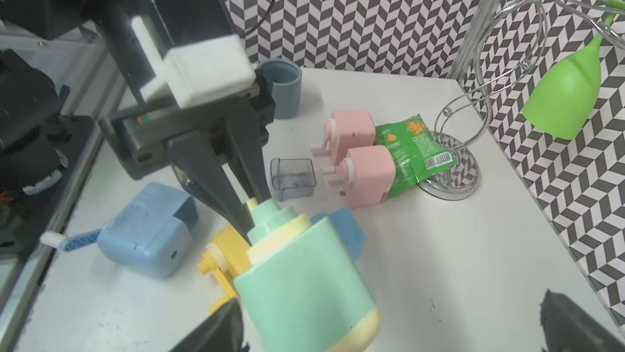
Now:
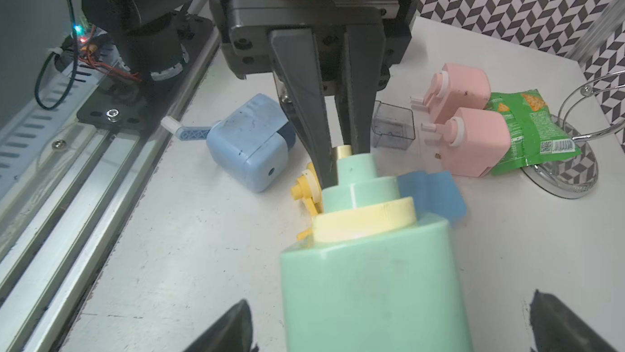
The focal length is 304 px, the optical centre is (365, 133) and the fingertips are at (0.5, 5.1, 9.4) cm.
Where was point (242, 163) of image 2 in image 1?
[140, 256]
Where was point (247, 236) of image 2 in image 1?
[158, 324]
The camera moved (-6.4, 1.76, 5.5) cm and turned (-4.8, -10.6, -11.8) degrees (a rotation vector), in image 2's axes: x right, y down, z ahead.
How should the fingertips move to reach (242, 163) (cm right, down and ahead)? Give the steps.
Same point in image 1: (140, 256)
Lens distortion: small
Corrected for the turn = (140, 256) rotated by (4.8, 10.6, 11.8) degrees = (206, 179)
Shift in x = 206 − 242 = -36 px
Pixels from centre = 206 − 365 = -159 px
Depth = (focal length × move right − pixels from centre × move ahead) ÷ shift = (304 × (-6.4) − (-159) × 5.5) ÷ (-36) = (-1945.6 − (-874.5)) ÷ (-36) = -1071.1 ÷ (-36) = 29.8 cm
Right of the camera ≈ -12.2 cm
Down from the camera ≈ 2.8 cm
Offset = (right, down, depth) − fingertips = (-12.2, 2.8, 29.8) − (0.5, 5.1, 9.4) = (-12.7, -2.3, 20.4) cm
Would closing now pinch that exact spot? no
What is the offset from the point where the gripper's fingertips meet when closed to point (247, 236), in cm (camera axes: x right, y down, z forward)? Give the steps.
Same point in image 1: (158, 324)
Lens distortion: small
Corrected for the turn = (158, 324) rotated by (4.8, 10.6, 11.8) degrees = (211, 239)
Shift in x = 211 − 247 = -36 px
Pixels from centre = 211 − 365 = -154 px
Depth = (focal length × move right − pixels from centre × move ahead) ÷ shift = (304 × (-6.4) − (-154) × 5.5) ÷ (-36) = (-1945.6 − (-847)) ÷ (-36) = -1098.6 ÷ (-36) = 30.5 cm
Right of the camera ≈ -11.9 cm
Down from the camera ≈ 9.8 cm
Offset = (right, down, depth) − fingertips = (-11.9, 9.8, 30.5) − (0.5, 5.1, 9.4) = (-12.4, 4.7, 21.1) cm
Would closing now pinch that exact spot? no
